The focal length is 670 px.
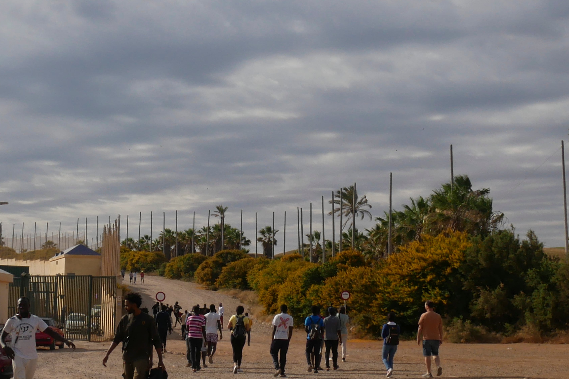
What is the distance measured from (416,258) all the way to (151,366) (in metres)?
25.2

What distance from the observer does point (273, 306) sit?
54791 millimetres

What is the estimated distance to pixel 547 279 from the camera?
30789mm

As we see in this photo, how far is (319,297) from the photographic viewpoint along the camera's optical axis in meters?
42.4

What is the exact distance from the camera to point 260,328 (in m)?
48.5

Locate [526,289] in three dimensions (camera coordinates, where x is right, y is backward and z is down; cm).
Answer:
(1119, -3132, 465)

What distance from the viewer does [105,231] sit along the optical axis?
180ft

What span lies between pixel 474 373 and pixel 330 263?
31192 mm

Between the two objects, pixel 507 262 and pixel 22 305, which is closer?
pixel 22 305

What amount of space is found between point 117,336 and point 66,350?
1751 centimetres

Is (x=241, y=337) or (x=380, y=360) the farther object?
(x=380, y=360)

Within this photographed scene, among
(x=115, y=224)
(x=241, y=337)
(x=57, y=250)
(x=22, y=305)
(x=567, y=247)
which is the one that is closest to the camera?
(x=22, y=305)

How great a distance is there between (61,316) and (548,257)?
77.5ft

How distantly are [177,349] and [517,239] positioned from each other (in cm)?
1700

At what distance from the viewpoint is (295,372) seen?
16933 millimetres

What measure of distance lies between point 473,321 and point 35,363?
2564 centimetres

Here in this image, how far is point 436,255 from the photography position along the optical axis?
3210 centimetres

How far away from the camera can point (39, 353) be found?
2286cm

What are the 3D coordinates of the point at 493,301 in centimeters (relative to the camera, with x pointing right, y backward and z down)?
(940, -3035, 506)

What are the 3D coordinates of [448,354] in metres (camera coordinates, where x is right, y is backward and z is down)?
(5.71, -23.47, 5.76)

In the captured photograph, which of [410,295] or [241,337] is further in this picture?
[410,295]

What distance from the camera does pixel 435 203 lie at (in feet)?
125

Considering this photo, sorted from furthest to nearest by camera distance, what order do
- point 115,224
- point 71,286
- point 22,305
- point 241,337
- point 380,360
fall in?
point 115,224 > point 71,286 > point 380,360 > point 241,337 > point 22,305
